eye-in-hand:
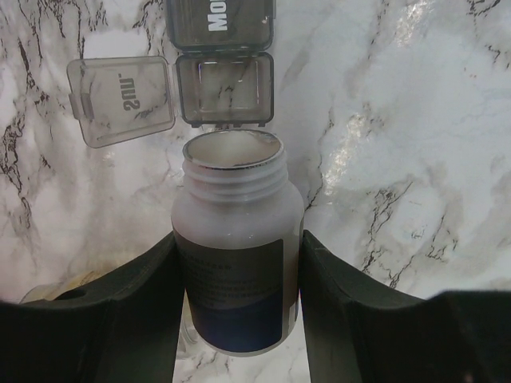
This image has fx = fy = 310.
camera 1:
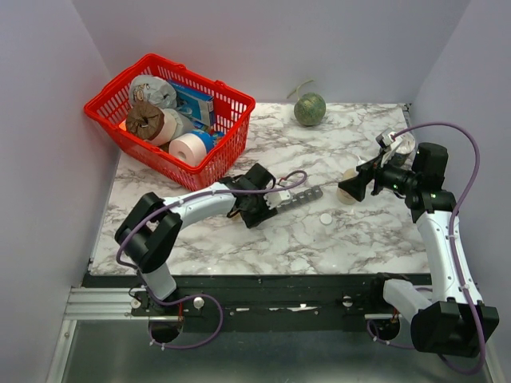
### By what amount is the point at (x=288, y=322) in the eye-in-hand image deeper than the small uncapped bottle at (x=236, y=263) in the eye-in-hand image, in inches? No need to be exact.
about 1 in

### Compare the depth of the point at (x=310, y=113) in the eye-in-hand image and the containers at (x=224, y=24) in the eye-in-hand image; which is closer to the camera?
the containers at (x=224, y=24) in the eye-in-hand image

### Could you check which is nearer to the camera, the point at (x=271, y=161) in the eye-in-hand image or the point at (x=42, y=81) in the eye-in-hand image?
the point at (x=271, y=161) in the eye-in-hand image

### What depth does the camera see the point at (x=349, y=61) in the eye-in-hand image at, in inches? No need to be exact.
about 5 in

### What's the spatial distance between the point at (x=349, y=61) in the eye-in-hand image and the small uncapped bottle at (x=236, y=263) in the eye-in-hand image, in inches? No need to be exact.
about 4 in

